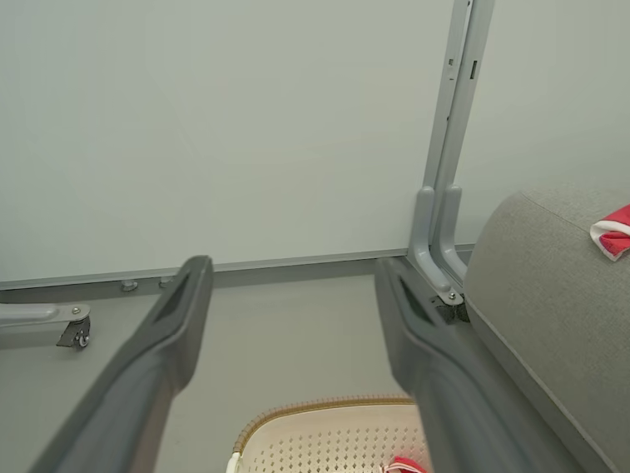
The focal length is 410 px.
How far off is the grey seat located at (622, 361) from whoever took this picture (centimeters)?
I'd say 47.6 cm.
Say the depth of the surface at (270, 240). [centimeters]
About 90.3 cm.
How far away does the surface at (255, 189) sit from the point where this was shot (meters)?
It's 0.839 m away.
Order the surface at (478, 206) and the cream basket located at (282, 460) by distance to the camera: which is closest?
Going with the cream basket located at (282, 460).
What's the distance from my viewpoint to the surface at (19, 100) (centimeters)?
Roughly 65.4 cm from the viewpoint.
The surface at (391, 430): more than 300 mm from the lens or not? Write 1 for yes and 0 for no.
1
